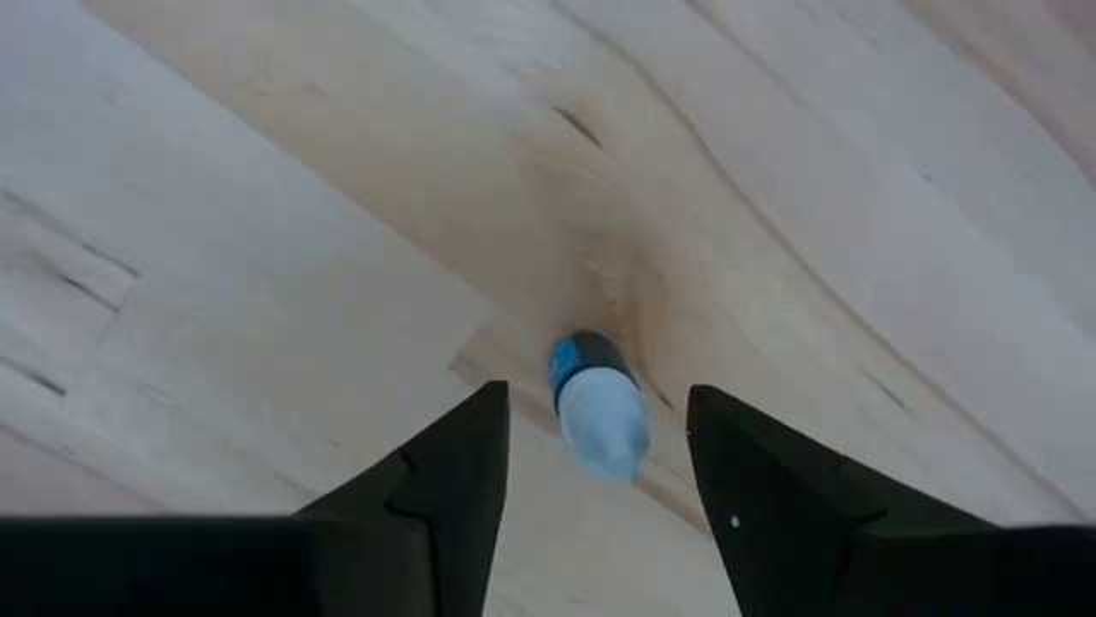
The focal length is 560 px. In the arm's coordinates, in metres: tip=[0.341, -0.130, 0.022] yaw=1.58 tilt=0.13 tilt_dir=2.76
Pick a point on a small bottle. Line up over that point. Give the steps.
Small bottle: at (598, 403)
Spot straight below the gripper: (603, 406)
Gap right in the image ≈ -0.001 m
Gap up in the image ≈ -0.001 m
Image right, in the arm's axes = (cos(yaw), sin(yaw)) = (cos(1.58), sin(1.58)) = (-0.009, 1.000)
Image up, in the arm's axes = (-sin(yaw), cos(yaw)) = (-1.000, -0.009)
Move = gap right × image right + gap up × image up = -0.001 × (-0.009, 1.000) + (-0.001) × (-1.000, -0.009) = (0.001, -0.001) m
Goal = tip + move = (0.341, -0.130) + (0.001, -0.001) = (0.342, -0.131) m
Distance to move = √(0.001² + (-0.001)²) = 0.001 m
Lined up already (within 0.02 m)? 0.001 < 0.02, so yes
